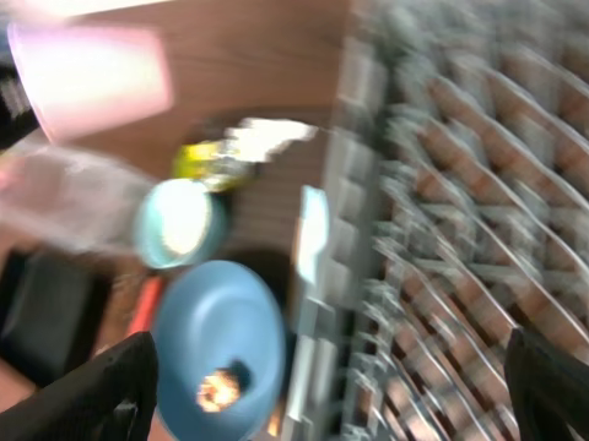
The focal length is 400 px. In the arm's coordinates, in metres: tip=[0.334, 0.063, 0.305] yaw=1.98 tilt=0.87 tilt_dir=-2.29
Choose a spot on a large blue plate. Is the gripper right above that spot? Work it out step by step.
Large blue plate: pixel (217, 326)
Spot straight below the gripper: (491, 359)
Error right in the image: about -0.314 m
Error up in the image: about 0.035 m
Image right, in the arm's axes = (cos(yaw), sin(yaw)) = (cos(1.98), sin(1.98)) = (-0.398, 0.917)
Image up, in the arm's axes = (-sin(yaw), cos(yaw)) = (-0.917, -0.398)
Move = error right * image right + error up * image up = -0.314 * (-0.398, 0.917) + 0.035 * (-0.917, -0.398) = (0.093, -0.302) m
Goal = tip + move = (0.334, 0.063) + (0.093, -0.302) = (0.427, -0.239) m
Distance to move = sqrt(0.093^2 + (-0.302)^2) = 0.316 m
Lined up (within 0.02 m)? 0.316 >= 0.02, so no
